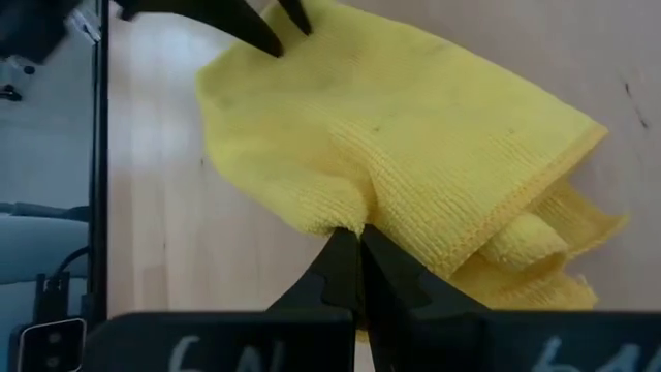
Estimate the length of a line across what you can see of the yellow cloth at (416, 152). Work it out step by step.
True size ≈ 22.1 cm
Edge pixels: (205, 68), (612, 231)
Apparent size = √((612 - 205)² + (231 - 68)²) = 438 px
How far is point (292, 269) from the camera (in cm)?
20.7
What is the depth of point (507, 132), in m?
0.129
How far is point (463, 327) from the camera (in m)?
0.039
